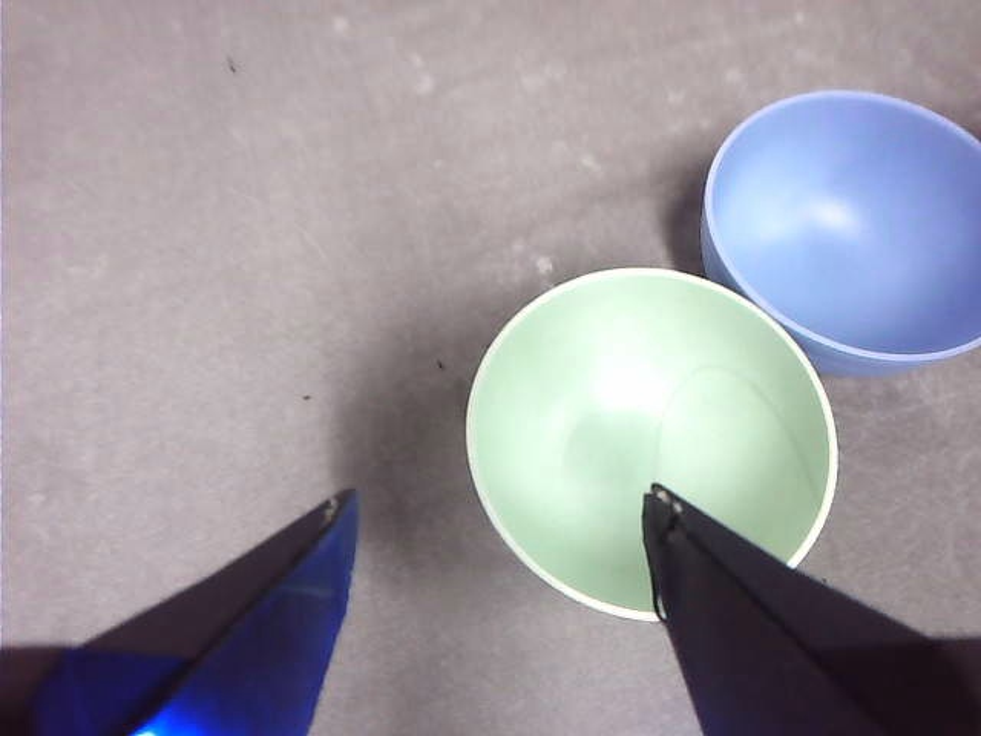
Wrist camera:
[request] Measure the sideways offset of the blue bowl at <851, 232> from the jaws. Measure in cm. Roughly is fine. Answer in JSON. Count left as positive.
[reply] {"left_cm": -19}
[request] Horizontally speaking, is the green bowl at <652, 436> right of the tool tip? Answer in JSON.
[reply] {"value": true}
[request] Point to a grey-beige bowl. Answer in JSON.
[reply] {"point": null}
